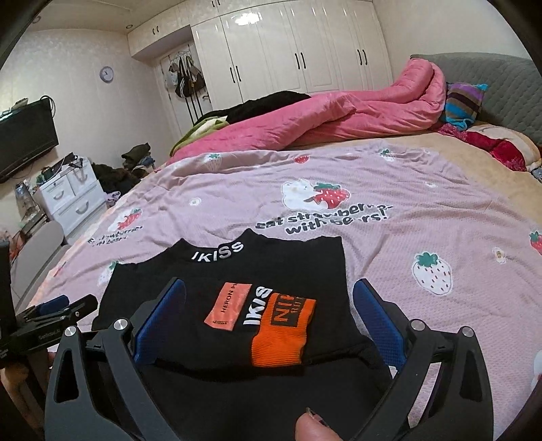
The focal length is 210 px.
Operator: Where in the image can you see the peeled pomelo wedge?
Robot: not visible
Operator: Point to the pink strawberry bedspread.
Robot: [407, 237]
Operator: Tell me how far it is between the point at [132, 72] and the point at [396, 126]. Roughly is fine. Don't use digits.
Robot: three thousand two hundred ninety-three millimetres
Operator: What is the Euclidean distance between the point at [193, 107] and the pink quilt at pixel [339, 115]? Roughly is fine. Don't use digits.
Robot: two thousand seven hundred ninety-two millimetres
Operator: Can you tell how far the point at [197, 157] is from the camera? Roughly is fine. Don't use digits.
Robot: six hundred fifty-eight millimetres
